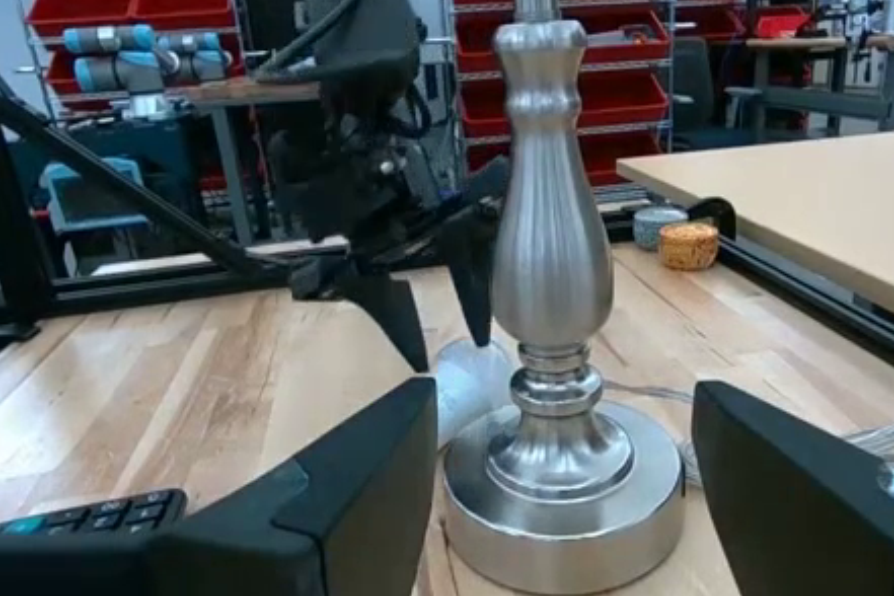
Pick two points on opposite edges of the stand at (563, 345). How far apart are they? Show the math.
Physical size ≈ 25.6 cm
Edge pixels: (563, 21), (563, 592)
Apparent size = 592 - 21 = 571 px
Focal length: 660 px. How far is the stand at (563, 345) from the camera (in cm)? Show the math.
Distance from the camera = focal length · physical size / apparent size = 660 · 25.6 / 571 = 29.6 cm
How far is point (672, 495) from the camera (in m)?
0.328
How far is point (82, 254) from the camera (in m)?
2.413
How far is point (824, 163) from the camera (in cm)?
105.4
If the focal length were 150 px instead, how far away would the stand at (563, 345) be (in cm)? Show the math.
Distance from the camera = focal length · physical size / apparent size = 150 · 25.6 / 571 = 6.7 cm
